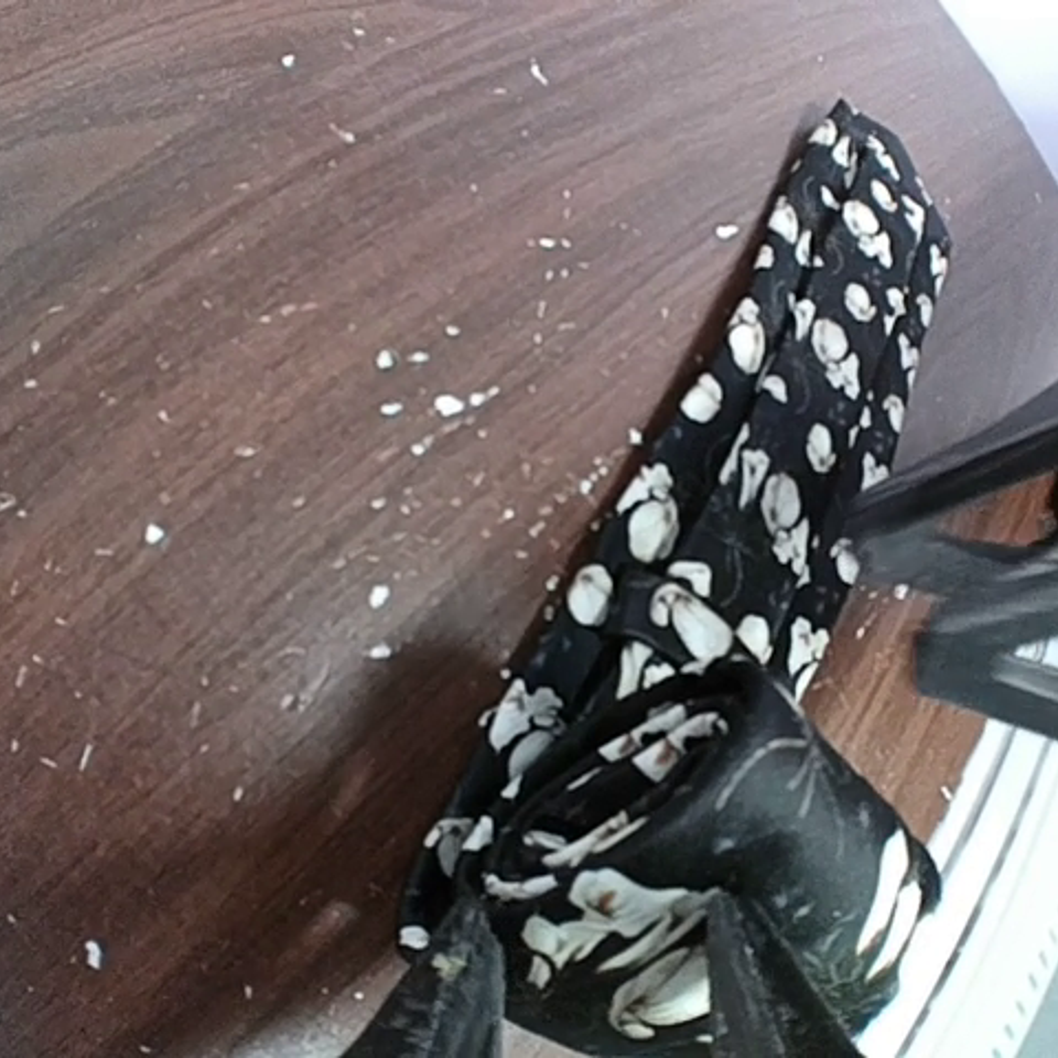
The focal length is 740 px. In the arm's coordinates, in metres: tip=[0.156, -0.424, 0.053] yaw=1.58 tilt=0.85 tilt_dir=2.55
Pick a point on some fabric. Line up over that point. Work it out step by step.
Fabric: pixel (653, 776)
Spot straight below the gripper: (605, 929)
Error right in the image ≈ 0.007 m
Error up in the image ≈ 0.022 m
Image right, in the arm's axes = (cos(yaw), sin(yaw)) = (cos(1.58), sin(1.58)) = (-0.009, 1.000)
Image up, in the arm's axes = (-sin(yaw), cos(yaw)) = (-1.000, -0.009)
Move = error right * image right + error up * image up = 0.007 * (-0.009, 1.000) + 0.022 * (-1.000, -0.009) = (-0.022, 0.007) m
New position = tip + move = (0.156, -0.424) + (-0.022, 0.007) = (0.134, -0.417) m
Length of the move = sqrt((-0.022)^2 + 0.007^2) = 0.023 m
Lined up already (within 0.02 m)? 0.023 >= 0.02, so no
